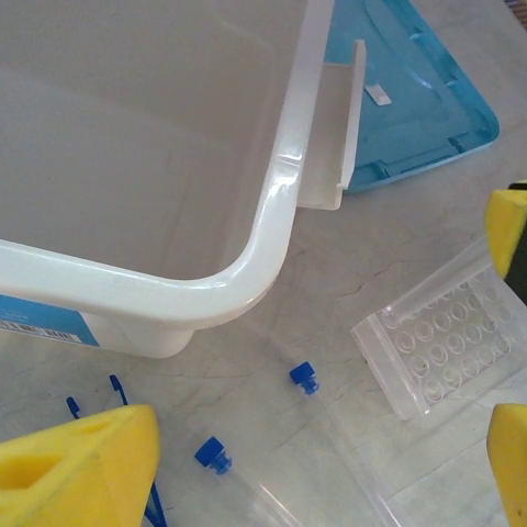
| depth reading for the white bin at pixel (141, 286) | 12.2 centimeters |
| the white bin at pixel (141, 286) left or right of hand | Left |
